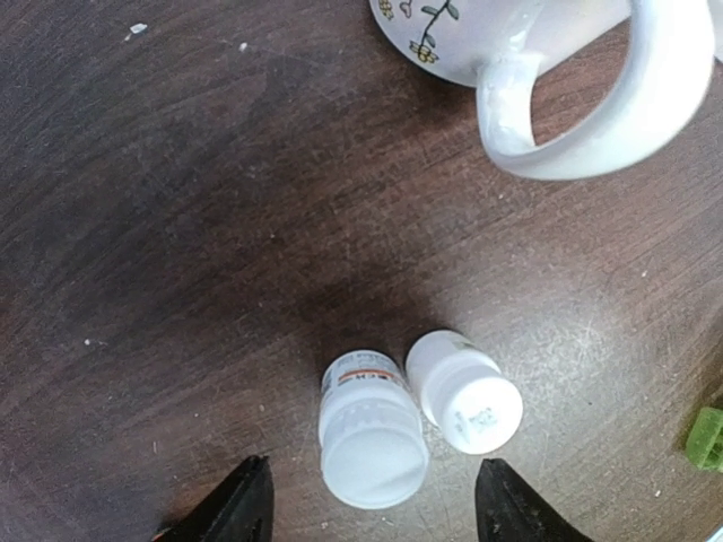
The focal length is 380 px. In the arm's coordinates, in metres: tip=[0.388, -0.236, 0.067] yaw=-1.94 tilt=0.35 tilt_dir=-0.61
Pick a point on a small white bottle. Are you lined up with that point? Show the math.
Small white bottle: pixel (465, 395)
Going straight down, the gripper lands at: (375, 479)
Gap right in the picture ≈ 0.027 m
Gap up in the picture ≈ 0.020 m
Picture right, in the arm's axes = (cos(yaw), sin(yaw)) = (cos(-1.94), sin(-1.94)) = (-0.361, -0.933)
Picture up, in the arm's axes = (-sin(yaw), cos(yaw)) = (0.933, -0.361)
Move = gap right * picture right + gap up * picture up = 0.027 * (-0.361, -0.933) + 0.020 * (0.933, -0.361) = (0.009, -0.032) m
Goal = tip + move = (0.388, -0.236) + (0.009, -0.032) = (0.397, -0.268) m
Distance to move = sqrt(0.009^2 + (-0.032)^2) = 0.033 m
Lined up (within 0.02 m)? 0.033 >= 0.02, so no
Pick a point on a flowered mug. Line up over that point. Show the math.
Flowered mug: pixel (493, 45)
Going straight down, the gripper lands at: (375, 479)
Gap right in the picture ≈ 0.036 m
Gap up in the picture ≈ 0.124 m
Picture right, in the arm's axes = (cos(yaw), sin(yaw)) = (cos(-1.94), sin(-1.94)) = (-0.361, -0.933)
Picture up, in the arm's axes = (-sin(yaw), cos(yaw)) = (0.933, -0.361)
Move = gap right * picture right + gap up * picture up = 0.036 * (-0.361, -0.933) + 0.124 * (0.933, -0.361) = (0.103, -0.078) m
Goal = tip + move = (0.388, -0.236) + (0.103, -0.078) = (0.491, -0.314) m
Distance to move = sqrt(0.103^2 + (-0.078)^2) = 0.129 m
Lined up already (within 0.02 m)? 0.129 >= 0.02, so no
